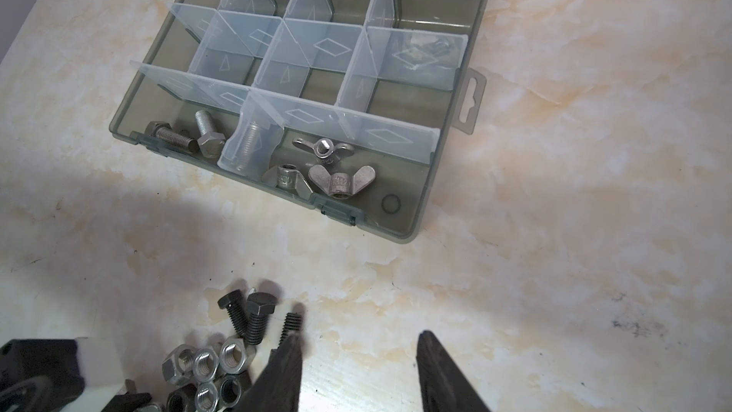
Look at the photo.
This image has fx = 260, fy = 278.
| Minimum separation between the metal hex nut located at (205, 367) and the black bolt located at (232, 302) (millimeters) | 21 |
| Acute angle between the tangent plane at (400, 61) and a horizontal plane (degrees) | 88 |
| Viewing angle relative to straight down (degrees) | 18 |
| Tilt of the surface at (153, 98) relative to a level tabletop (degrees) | 89 |
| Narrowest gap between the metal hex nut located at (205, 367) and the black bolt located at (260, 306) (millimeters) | 29 |
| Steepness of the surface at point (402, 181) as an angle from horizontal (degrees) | 2 |
